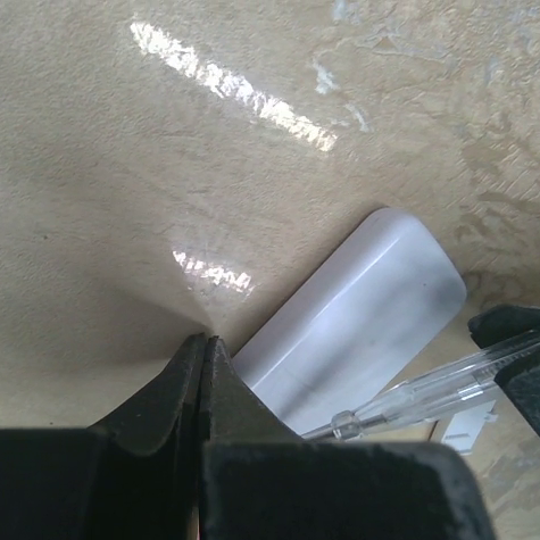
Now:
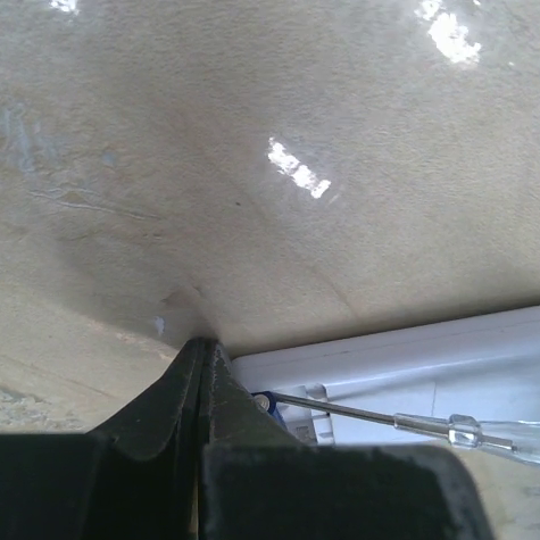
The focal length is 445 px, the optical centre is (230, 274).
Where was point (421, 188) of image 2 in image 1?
hidden
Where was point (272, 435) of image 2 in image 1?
on the gripper
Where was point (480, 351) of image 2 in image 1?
hidden
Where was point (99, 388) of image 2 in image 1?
out of view
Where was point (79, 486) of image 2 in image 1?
on the gripper
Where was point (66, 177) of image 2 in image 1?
out of view
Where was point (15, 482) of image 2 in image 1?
on the gripper
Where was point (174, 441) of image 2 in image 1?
on the gripper
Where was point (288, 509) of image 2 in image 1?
on the gripper
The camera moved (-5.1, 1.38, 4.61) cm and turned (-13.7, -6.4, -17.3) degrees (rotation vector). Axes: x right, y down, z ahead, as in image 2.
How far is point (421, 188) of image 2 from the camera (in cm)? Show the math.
Match in image 1: hidden, so can't triangulate
Depth by eye ≈ 11.1 cm
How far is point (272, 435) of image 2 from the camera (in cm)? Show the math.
Match in image 1: it moves with the camera, so can't triangulate
Depth by eye ≈ 7.5 cm
